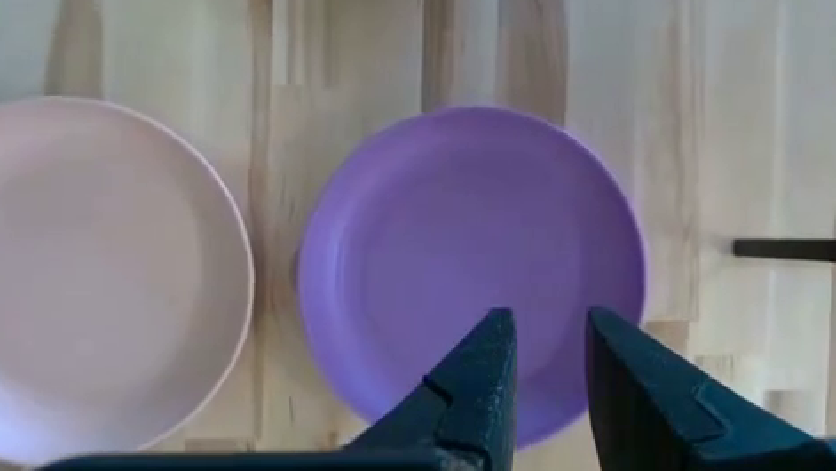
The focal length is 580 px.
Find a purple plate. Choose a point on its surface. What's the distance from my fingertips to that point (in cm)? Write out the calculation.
Where the fingertips would meet: pixel (553, 332), depth: about 10.9 cm
Purple plate: pixel (474, 217), depth: about 34.5 cm
Forward = object depth - fingertip depth = 34.5 - 10.9 = 23.6 cm
Right of the fingertips: about -2.4 cm
Down from the fingertips: about -2.8 cm
Total distance = sqrt(forward^2 + right^2 + down^2) = sqrt(23.6^2 + (-2.4)^2 + (-2.8)^2) = 23.9 cm
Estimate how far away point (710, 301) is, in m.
0.364
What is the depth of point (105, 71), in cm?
32.7
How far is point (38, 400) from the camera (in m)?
0.323
